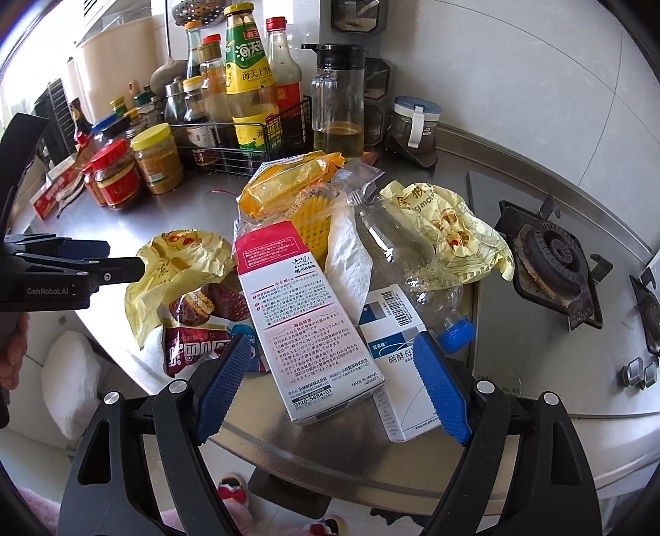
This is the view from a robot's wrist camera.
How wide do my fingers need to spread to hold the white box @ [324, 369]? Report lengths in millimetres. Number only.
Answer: 56
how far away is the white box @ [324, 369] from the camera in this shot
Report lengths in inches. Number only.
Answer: 5.4
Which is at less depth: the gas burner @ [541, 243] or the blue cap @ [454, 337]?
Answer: blue cap
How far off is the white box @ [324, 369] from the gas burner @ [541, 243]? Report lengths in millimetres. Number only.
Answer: 317
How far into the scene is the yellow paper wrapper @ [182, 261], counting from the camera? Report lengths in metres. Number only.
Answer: 0.217
